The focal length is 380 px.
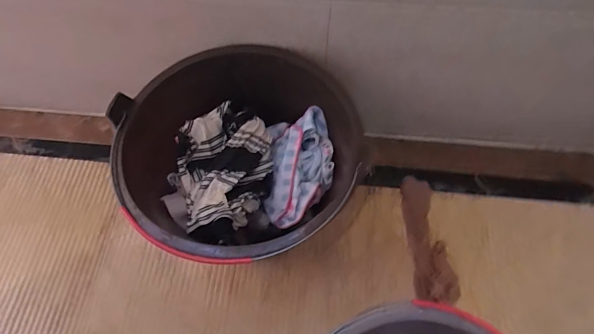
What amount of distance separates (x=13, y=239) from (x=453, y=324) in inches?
22.99

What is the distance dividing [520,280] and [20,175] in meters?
0.731

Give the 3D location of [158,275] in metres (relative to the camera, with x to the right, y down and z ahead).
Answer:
(-0.190, 0.149, 0.515)

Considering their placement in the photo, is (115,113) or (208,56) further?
(208,56)

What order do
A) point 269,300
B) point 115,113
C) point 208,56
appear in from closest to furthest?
point 115,113
point 208,56
point 269,300

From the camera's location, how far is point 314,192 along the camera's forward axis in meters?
0.444

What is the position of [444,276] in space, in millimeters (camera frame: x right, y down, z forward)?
(196, 145, 498)

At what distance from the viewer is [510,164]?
58.9 cm

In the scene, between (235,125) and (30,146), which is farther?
(30,146)

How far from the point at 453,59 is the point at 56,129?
2.019 ft

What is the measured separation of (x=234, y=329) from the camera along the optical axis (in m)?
0.491

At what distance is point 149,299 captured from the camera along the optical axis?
1.661 feet

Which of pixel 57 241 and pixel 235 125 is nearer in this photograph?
pixel 235 125

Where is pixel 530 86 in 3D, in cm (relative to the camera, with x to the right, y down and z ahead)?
(30.5, -10.5, 49.2)

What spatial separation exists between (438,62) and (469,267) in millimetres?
275

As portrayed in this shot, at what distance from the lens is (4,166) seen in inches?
22.65

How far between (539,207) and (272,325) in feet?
1.342

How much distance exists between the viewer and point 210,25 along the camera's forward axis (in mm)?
433

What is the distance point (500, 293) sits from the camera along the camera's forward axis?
49.6 centimetres

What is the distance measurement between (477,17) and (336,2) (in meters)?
0.149

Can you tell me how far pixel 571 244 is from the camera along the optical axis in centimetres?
51.4

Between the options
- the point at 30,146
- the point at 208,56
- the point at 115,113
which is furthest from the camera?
the point at 30,146

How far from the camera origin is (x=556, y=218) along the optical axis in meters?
0.530
